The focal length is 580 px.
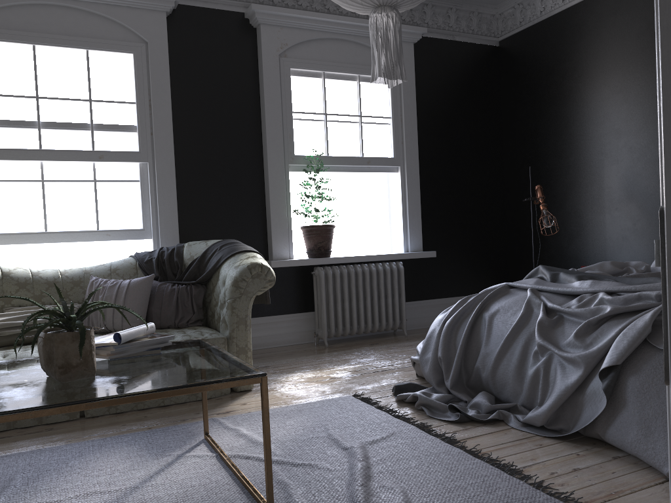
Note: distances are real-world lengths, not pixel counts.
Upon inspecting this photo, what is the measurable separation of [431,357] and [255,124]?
10.9 feet

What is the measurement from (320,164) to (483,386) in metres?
3.30

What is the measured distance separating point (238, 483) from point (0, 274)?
2994mm

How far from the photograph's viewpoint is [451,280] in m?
7.10

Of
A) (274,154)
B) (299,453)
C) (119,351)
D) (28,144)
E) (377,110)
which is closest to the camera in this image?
(119,351)

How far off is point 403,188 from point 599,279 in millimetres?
3236

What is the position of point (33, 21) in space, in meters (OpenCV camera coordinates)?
(-2.62, -2.09, 5.04)

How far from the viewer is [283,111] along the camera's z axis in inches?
237

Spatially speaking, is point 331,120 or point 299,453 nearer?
point 299,453

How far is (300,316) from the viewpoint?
245 inches

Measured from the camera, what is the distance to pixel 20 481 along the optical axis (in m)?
2.73

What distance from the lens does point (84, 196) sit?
5286 millimetres

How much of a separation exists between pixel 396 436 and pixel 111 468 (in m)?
1.45

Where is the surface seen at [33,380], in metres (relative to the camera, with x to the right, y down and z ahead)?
(-1.20, 0.47, 2.30)

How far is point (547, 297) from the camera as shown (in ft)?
11.9

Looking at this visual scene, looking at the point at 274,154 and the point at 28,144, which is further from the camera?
the point at 274,154

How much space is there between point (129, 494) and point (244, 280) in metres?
1.94

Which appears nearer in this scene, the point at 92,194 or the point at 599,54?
the point at 92,194

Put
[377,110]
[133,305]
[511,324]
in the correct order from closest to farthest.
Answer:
1. [511,324]
2. [133,305]
3. [377,110]

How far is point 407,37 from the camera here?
259 inches

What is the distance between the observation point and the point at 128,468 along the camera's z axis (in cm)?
283

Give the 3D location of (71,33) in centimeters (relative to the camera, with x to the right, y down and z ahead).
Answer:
(-235, -205, 517)

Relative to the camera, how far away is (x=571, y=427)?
117 inches
